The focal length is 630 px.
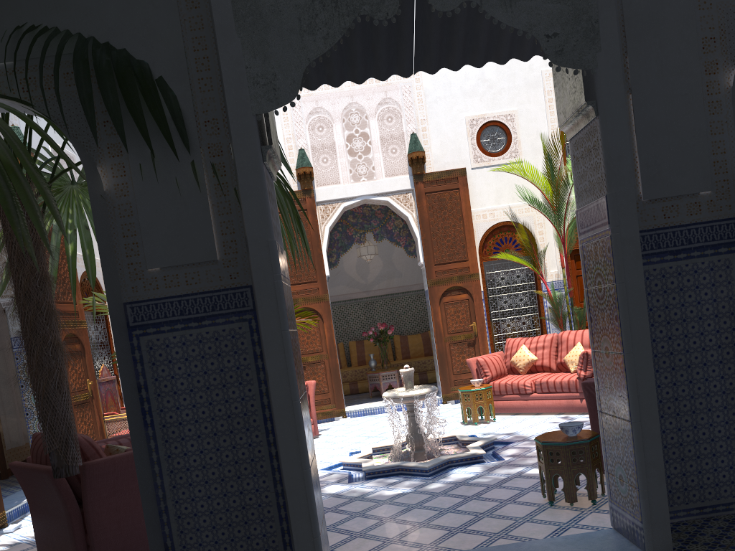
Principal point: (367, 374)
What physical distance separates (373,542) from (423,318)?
21.6 ft

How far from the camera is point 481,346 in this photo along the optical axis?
6904mm

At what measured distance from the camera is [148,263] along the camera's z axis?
2.27 metres

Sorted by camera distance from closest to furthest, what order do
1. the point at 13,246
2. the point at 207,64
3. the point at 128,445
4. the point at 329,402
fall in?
1. the point at 207,64
2. the point at 13,246
3. the point at 128,445
4. the point at 329,402

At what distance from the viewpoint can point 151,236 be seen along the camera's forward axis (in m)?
2.27

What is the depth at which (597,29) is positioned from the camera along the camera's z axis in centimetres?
198

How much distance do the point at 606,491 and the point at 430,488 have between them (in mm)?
982

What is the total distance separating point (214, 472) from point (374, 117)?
5455 millimetres

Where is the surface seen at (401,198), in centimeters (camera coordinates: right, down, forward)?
(37, -192, 683)

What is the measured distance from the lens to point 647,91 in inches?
89.3

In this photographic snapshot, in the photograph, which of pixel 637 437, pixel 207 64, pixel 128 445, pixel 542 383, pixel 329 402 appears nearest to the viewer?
pixel 637 437

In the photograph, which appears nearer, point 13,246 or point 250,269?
point 250,269

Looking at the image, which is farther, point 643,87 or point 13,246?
point 13,246

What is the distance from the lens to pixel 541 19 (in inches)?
77.6

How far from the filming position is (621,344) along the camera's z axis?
2.07 metres

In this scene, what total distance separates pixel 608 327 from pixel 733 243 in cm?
64

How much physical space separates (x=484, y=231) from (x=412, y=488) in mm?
3995

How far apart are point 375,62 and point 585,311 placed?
3990 mm

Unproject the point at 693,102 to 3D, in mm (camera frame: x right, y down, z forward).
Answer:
(1178, -984, 2275)

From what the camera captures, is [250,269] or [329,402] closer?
[250,269]

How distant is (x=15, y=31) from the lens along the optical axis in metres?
2.20

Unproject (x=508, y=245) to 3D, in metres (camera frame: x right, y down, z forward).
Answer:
(1.55, -1.43, 6.91)

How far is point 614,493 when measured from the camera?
2.31 metres
